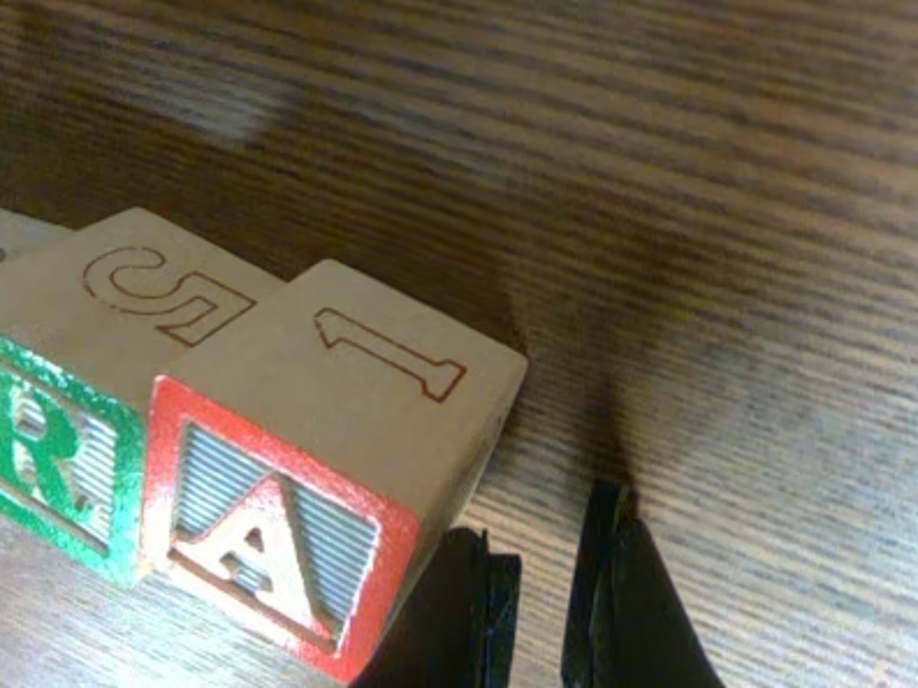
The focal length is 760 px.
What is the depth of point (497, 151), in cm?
8.4
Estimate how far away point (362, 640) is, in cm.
8.0
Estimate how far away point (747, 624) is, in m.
0.097
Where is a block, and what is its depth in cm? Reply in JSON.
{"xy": [330, 413], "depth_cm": 7.7}
